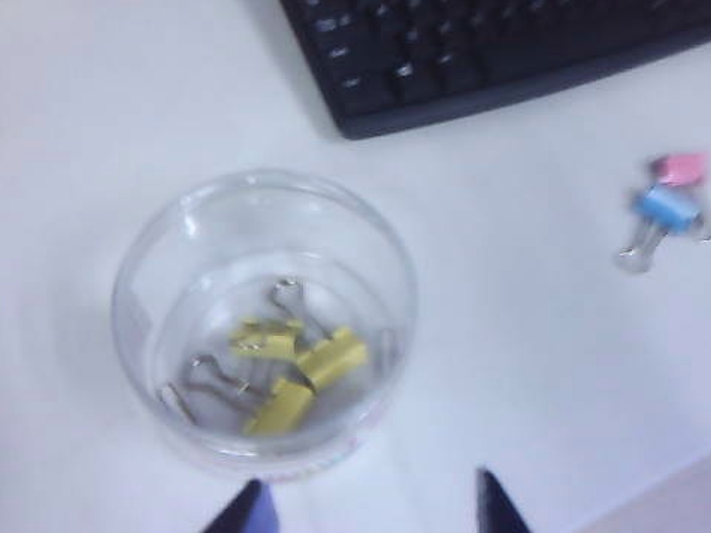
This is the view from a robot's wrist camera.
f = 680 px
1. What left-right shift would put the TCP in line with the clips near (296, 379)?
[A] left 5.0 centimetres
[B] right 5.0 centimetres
A
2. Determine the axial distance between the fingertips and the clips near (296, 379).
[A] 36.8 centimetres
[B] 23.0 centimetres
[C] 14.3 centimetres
C
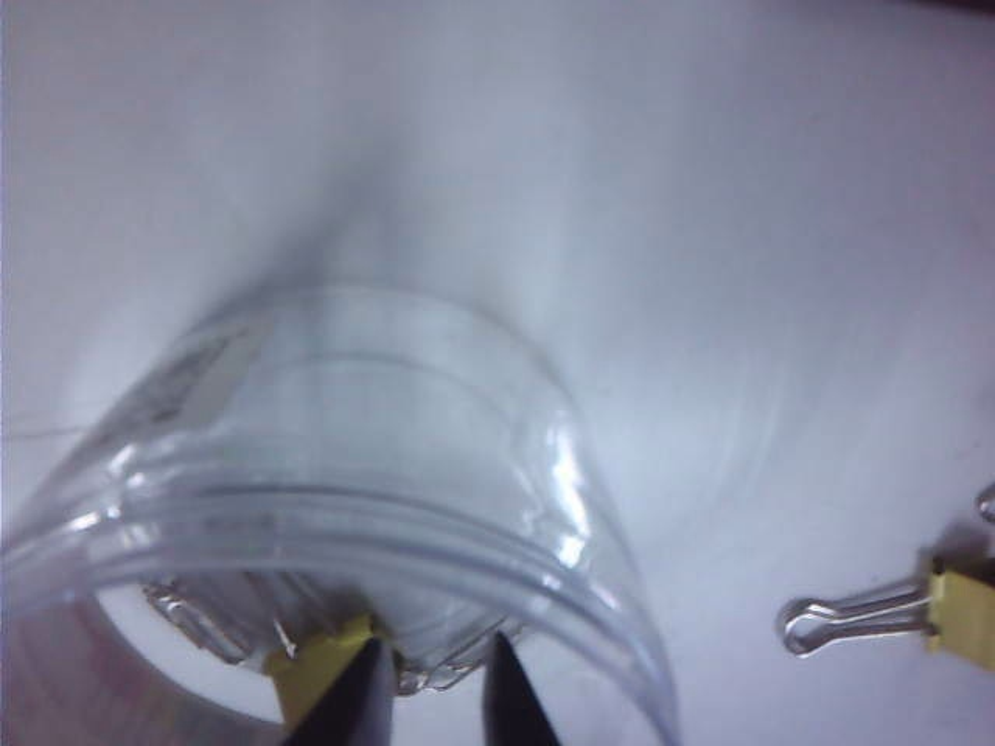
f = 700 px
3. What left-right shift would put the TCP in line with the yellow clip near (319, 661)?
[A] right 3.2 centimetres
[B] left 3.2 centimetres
B
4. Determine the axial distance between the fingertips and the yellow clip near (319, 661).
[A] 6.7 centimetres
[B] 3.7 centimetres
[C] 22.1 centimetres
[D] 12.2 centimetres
B
